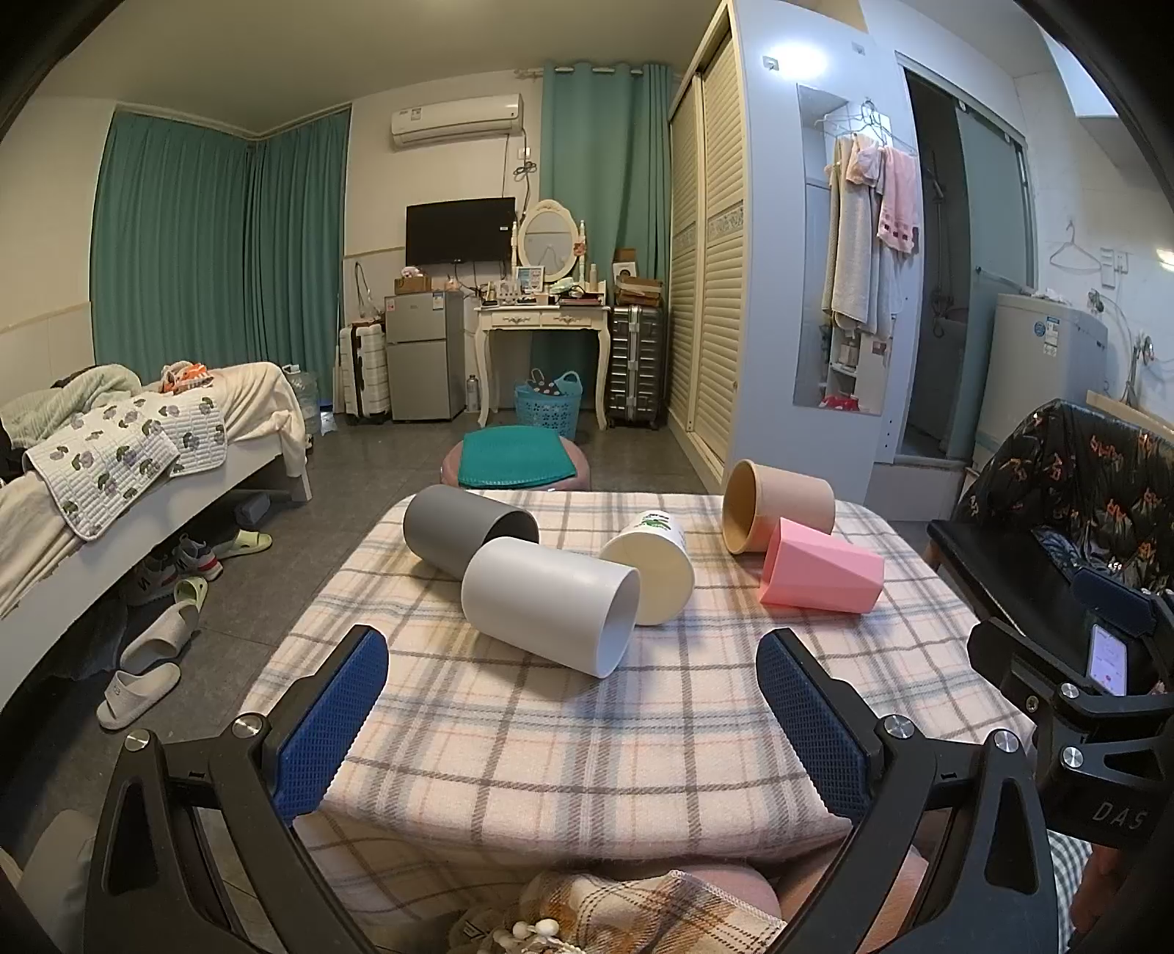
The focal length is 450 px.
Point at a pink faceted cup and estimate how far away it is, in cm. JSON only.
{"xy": [819, 577], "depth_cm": 30.1}
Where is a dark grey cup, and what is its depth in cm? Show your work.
Position in the image: (459, 529)
Edges: (455, 578), (482, 496)
Apparent size = sqrt((482 - 455)^2 + (578 - 496)^2) = 86 px
Real size: about 6.8 cm
Depth = focal length * real size / apparent size = 450 * 6.8 / 86 = 35.6 cm
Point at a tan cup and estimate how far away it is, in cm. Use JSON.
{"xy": [777, 505], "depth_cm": 35.7}
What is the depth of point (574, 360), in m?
2.673
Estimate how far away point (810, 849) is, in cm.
17.3
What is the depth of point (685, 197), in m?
2.011
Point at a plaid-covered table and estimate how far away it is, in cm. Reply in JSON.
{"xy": [587, 734], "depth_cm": 23.2}
